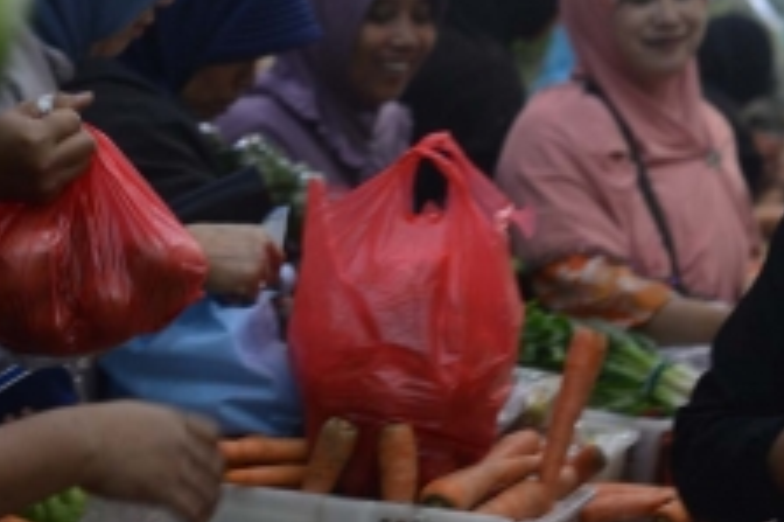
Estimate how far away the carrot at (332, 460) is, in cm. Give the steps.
Edges: (343, 418), (316, 493)
Actual size ≈ 12.4 cm
Size in pixels = √((343 − 316)² + (493 − 418)²) = 80 px
Focal length ≈ 2210 px
Distance = focal length × actual size ÷ size in pixels = 2210 × 12.4 ÷ 80 = 342.6 cm
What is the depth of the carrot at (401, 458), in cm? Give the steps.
Edges: (395, 422), (401, 503)
Actual size ≈ 12.5 cm
Size in pixels = √((401 − 395)² + (503 − 422)²) = 81 px
Distance = focal length × actual size ÷ size in pixels = 2210 × 12.5 ÷ 81 = 341.0 cm
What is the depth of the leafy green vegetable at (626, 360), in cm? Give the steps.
Edges: (520, 340), (691, 392)
Actual size ≈ 35.3 cm
Size in pixels = √((691 − 520)² + (392 − 340)²) = 179 px
Distance = focal length × actual size ÷ size in pixels = 2210 × 35.3 ÷ 179 = 435.8 cm
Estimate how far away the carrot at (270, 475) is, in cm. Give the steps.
Edges: (225, 476), (304, 476)
Actual size ≈ 12.5 cm
Size in pixels = 304 − 225 = 79 px
Distance = focal length × actual size ÷ size in pixels = 2210 × 12.5 ÷ 79 = 349.7 cm
